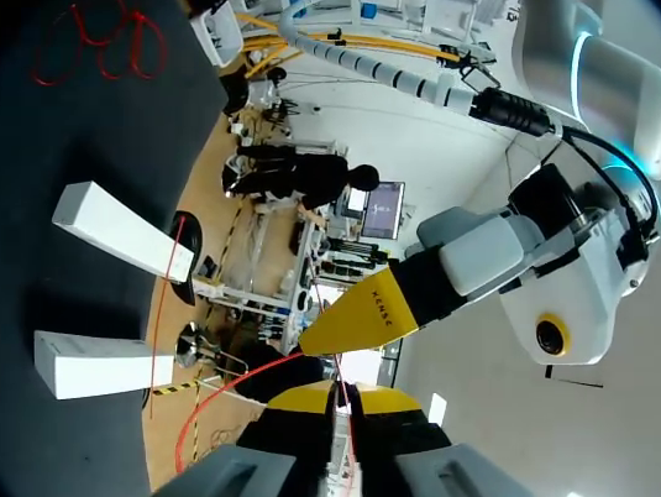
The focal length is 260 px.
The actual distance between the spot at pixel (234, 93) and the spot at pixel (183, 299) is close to 1.4 meters.
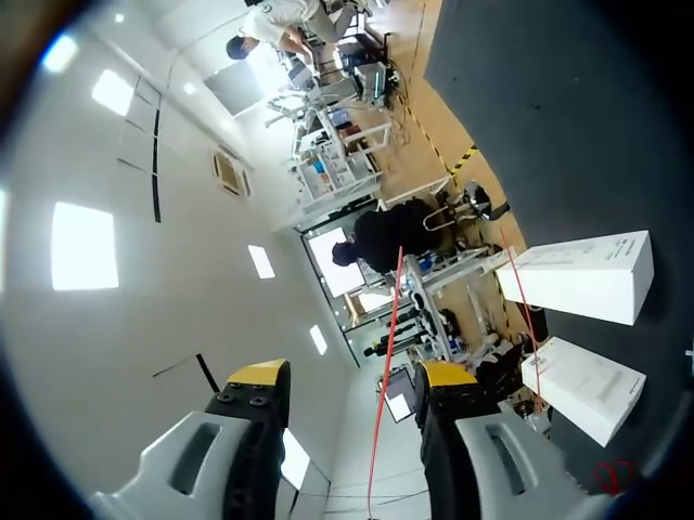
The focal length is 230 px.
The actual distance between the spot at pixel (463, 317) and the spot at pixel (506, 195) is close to 3.3 meters.
